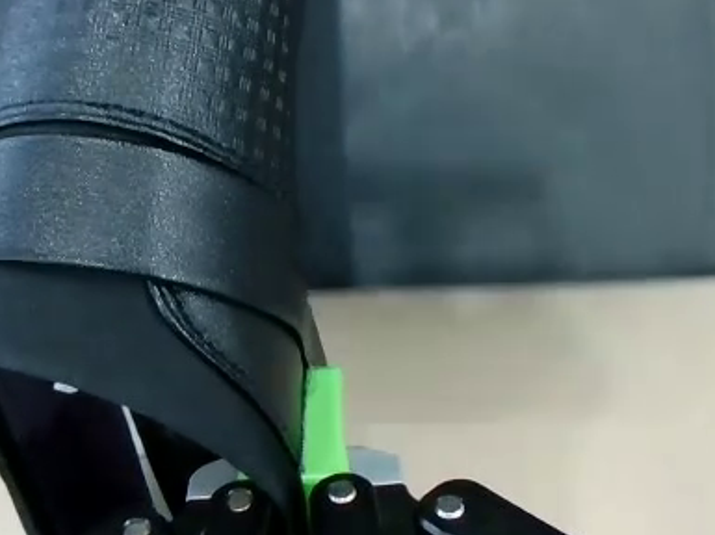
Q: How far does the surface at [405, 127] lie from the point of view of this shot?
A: 9.4 inches.
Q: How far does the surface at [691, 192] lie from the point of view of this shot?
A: 9.2 inches.
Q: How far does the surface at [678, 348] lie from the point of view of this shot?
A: 11.8 inches.
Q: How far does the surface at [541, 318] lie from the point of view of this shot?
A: 12.1 inches.
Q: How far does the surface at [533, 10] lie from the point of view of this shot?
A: 8.8 inches.
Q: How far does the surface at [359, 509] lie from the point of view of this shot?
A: 4.0 inches.
